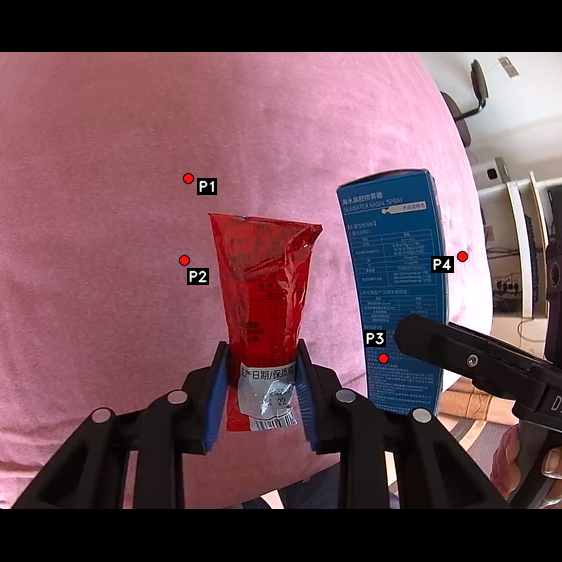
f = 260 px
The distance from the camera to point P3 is 15.9 cm.
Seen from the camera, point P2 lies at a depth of 19.3 cm.
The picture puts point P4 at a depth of 43.1 cm.
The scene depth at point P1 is 19.6 cm.
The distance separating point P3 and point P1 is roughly 20.7 cm.
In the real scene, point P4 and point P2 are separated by 51.4 cm, point to point.
